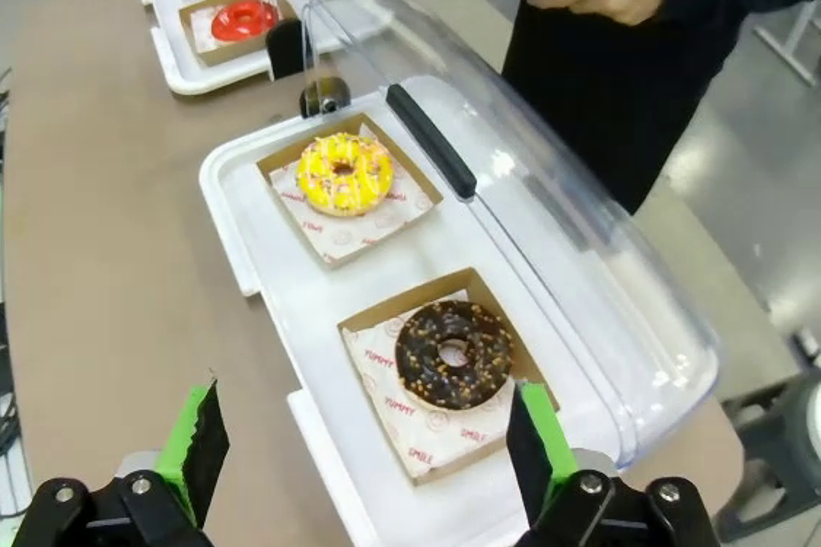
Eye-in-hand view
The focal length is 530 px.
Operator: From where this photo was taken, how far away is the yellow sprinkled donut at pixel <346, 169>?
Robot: 521 millimeters
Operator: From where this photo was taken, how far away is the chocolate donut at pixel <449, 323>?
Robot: 412 millimeters
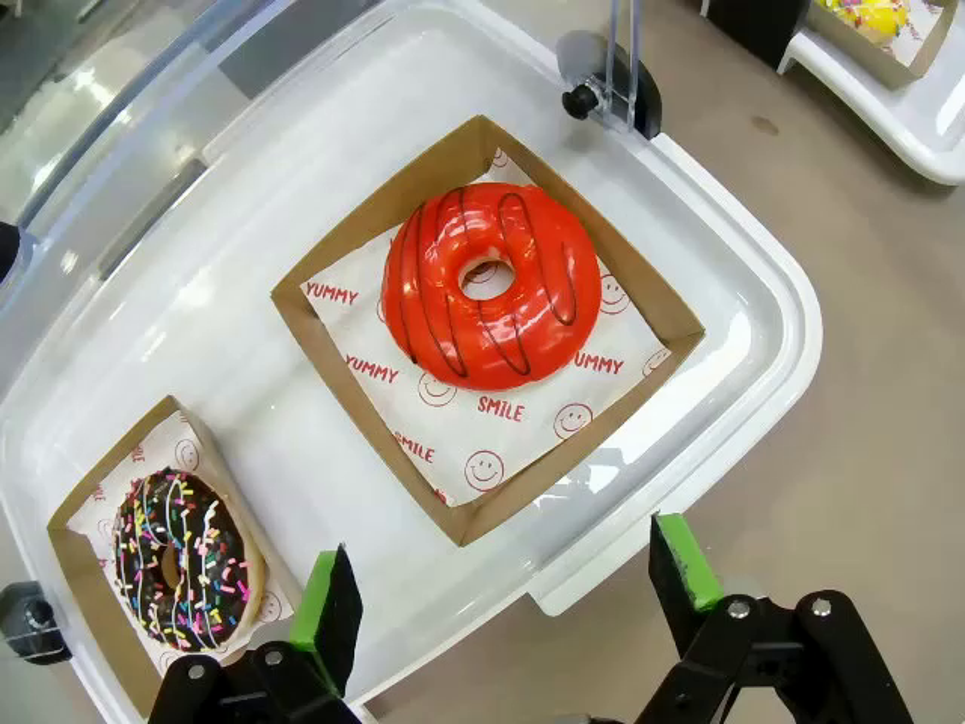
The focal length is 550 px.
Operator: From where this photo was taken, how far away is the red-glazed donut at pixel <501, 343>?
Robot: 211 millimeters
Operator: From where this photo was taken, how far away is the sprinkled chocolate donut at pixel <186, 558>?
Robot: 217 millimeters
